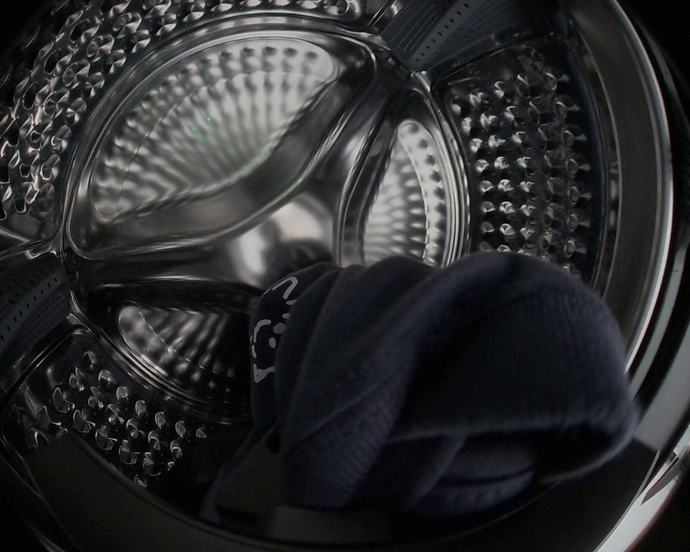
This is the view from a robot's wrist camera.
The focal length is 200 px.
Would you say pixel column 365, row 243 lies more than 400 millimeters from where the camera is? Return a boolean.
False
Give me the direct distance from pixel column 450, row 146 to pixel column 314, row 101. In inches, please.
7.4 inches
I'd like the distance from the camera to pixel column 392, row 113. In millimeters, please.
175 millimeters
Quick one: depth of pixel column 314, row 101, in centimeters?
13.9 centimeters
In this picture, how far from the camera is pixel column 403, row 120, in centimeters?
18.6 centimeters
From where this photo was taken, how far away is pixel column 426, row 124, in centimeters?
20.1 centimeters
